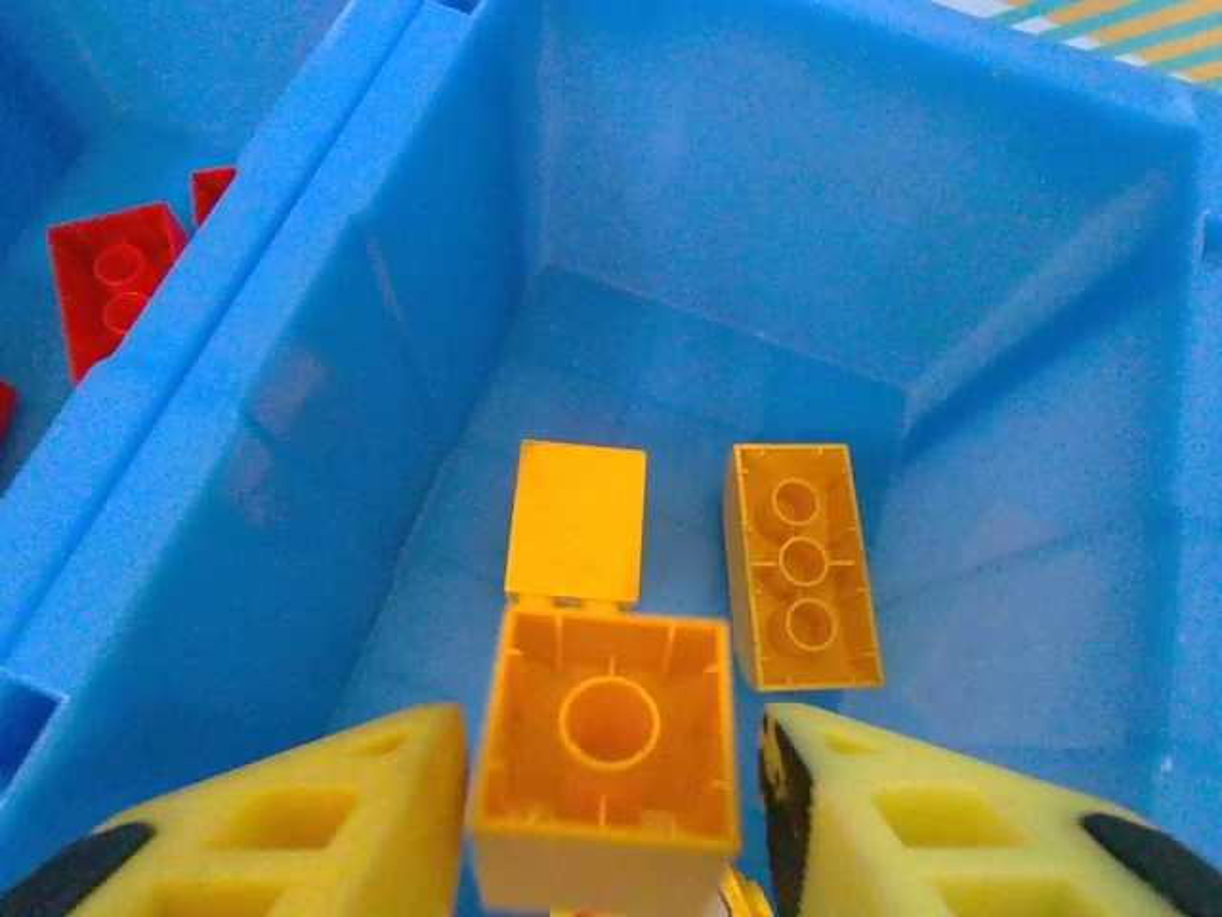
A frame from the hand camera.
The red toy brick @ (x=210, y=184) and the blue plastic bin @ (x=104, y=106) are 0.058 meters apart.
